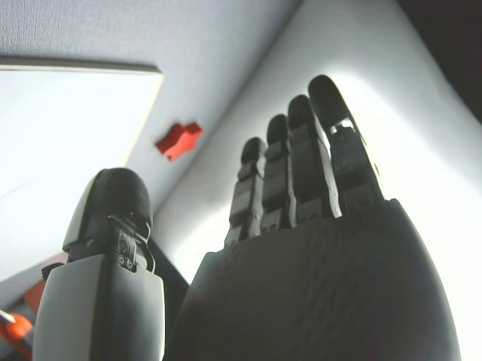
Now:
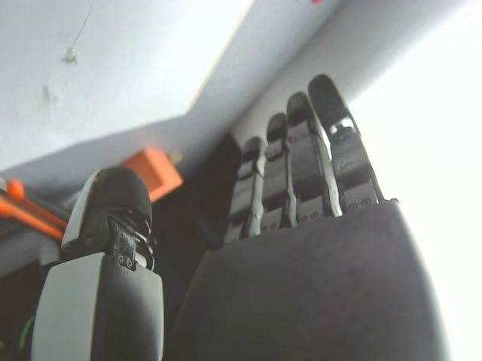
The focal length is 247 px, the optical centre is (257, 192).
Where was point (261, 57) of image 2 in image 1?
[152, 192]
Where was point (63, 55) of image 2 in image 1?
out of view
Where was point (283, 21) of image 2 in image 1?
[159, 174]
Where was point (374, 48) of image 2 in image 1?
[234, 175]
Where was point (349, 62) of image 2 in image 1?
[222, 184]
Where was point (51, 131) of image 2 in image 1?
out of view
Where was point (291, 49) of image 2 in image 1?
[178, 179]
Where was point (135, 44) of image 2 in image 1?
[33, 230]
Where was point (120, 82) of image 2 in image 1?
[25, 249]
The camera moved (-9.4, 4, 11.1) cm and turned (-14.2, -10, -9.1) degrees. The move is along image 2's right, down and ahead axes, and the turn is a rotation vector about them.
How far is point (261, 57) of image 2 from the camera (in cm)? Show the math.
Match in image 1: (152, 192)
Lens distortion: small
With the camera's turn undone = (152, 192) rotated by (14.2, 10, 9.1) degrees = (203, 118)
Disparity in y = 118 - 57 = 61 px
Pixels from centre = 118 - 192 = -74 px
Depth = (focal length * move down - pixels from centre * move ahead) / disparity = (247 * 4 - (-74) * 11.1) / 61 = (988 - (-821.4)) / 61 = 1809.4 / 61 = 29.7 cm
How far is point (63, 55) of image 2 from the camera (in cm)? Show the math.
Match in image 1: out of view, so can't triangulate
Depth by eye: about 14.0 cm
